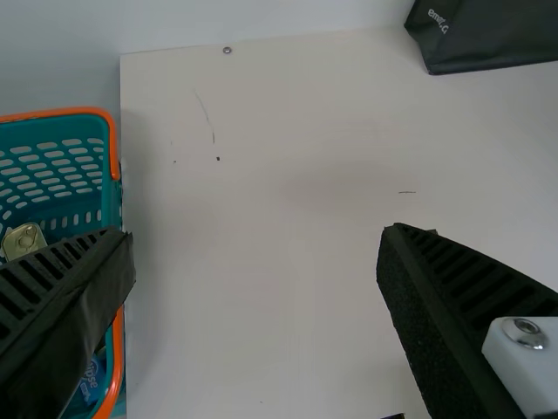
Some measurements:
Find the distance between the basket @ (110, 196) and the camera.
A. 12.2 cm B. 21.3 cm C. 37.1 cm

C.

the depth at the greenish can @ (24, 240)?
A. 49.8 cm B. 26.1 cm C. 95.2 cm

A.

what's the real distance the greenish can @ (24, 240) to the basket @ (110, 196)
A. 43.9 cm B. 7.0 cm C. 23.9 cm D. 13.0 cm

C.

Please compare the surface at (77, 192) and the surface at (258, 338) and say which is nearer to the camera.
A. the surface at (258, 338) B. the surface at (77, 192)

A.

